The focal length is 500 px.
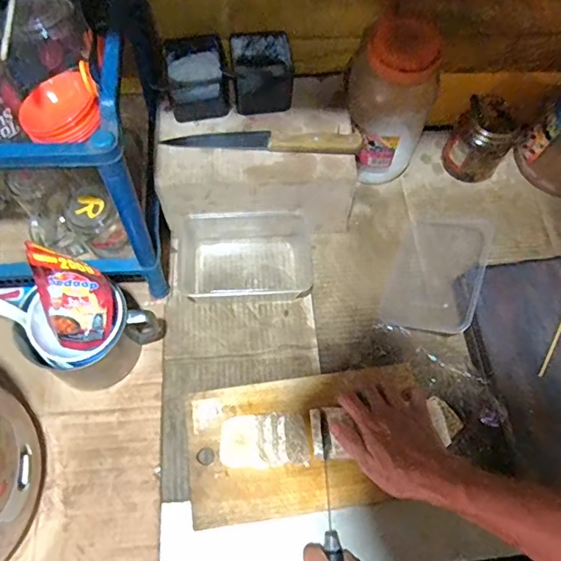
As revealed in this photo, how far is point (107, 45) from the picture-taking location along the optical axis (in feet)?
1.515

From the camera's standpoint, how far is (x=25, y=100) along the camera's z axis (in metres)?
0.451

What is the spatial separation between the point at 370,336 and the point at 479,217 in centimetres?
27.1

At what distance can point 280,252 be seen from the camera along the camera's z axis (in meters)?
0.719

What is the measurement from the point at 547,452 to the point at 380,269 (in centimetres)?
30.4

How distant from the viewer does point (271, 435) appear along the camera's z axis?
1.853 ft

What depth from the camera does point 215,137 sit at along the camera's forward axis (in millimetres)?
657

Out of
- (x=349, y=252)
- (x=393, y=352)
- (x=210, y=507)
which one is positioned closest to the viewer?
(x=210, y=507)

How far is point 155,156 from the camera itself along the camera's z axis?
646 mm

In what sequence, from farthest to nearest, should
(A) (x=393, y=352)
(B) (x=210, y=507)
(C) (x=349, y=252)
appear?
(C) (x=349, y=252)
(A) (x=393, y=352)
(B) (x=210, y=507)

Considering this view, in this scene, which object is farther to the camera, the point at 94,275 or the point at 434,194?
the point at 434,194

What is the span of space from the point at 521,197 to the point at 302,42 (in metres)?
0.420

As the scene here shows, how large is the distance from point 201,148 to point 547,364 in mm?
509

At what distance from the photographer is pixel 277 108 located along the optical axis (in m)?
0.698

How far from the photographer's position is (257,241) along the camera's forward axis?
0.726 meters

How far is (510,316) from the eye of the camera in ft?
2.064

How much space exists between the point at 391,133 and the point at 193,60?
282mm

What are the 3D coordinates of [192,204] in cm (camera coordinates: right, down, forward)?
(-11.5, -10.0, 65.4)

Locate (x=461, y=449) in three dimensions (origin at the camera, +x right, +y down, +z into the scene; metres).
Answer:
(0.220, 0.205, 0.604)

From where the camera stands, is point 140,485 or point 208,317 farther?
point 208,317

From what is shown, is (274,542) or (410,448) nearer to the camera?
(410,448)

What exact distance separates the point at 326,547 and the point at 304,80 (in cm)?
59.0

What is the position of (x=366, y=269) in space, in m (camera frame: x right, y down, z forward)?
(0.124, -0.016, 0.714)
